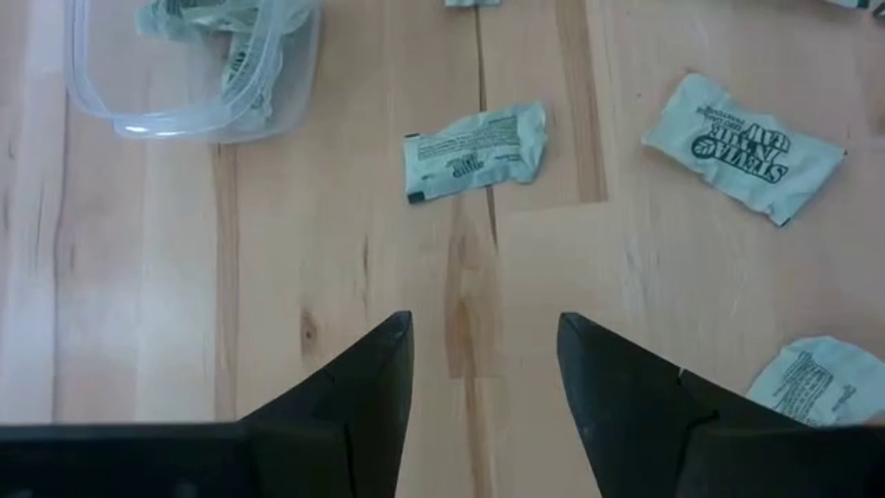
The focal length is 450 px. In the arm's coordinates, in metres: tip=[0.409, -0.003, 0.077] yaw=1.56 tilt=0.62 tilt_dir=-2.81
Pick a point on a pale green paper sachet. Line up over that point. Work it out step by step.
Pale green paper sachet: at (764, 163)
Going straight down, the gripper lands at: (513, 341)
Gap right in the picture ≈ 0.091 m
Gap up in the picture ≈ 0.060 m
Picture right, in the arm's axes = (cos(yaw), sin(yaw)) = (cos(1.56), sin(1.56)) = (0.011, 1.000)
Picture up, in the arm's axes = (-sin(yaw), cos(yaw)) = (-1.000, 0.011)
Move = gap right * picture right + gap up * picture up = 0.091 * (0.011, 1.000) + 0.060 * (-1.000, 0.011) = (-0.059, 0.092) m
Goal = tip + move = (0.409, -0.003) + (-0.059, 0.092) = (0.350, 0.089) m
Length of the move = sqrt((-0.059)^2 + 0.092^2) = 0.109 m
Lined up before moving (within 0.02 m)? 0.109 >= 0.02, so no
